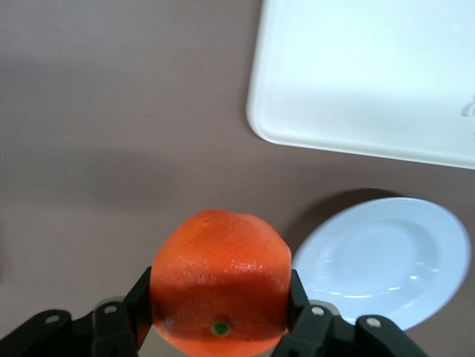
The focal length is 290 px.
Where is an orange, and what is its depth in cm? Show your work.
Position in the image: (220, 279)
Edge pixels: (150, 283), (289, 283)
Apparent size = 289 − 150 = 139 px
Physical size ≈ 6.4 cm
Depth = focal length × physical size ÷ apparent size = 290 × 6.4 ÷ 139 = 13.4 cm
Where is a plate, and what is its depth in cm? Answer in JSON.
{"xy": [390, 258], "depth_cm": 37.6}
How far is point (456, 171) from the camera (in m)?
0.336
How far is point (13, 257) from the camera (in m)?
0.357
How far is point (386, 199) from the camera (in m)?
0.325
